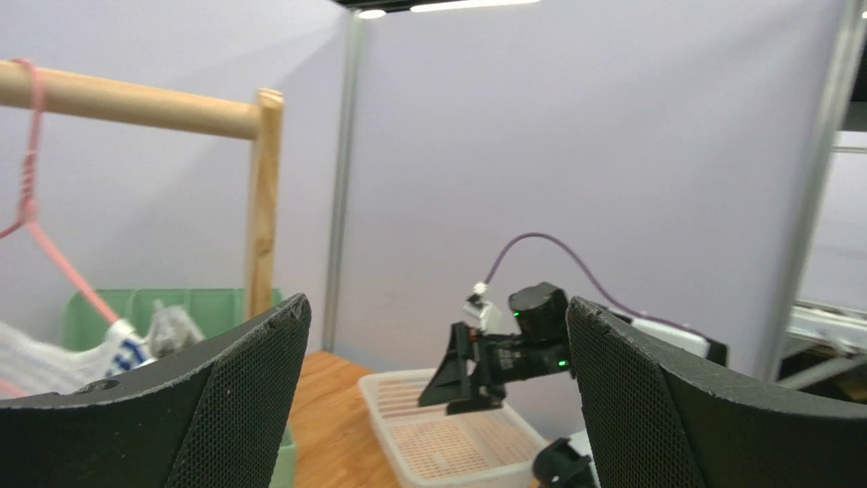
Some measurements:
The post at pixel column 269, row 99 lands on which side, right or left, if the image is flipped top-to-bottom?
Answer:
left
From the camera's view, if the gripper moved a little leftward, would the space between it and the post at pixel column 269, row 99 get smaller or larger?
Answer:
smaller
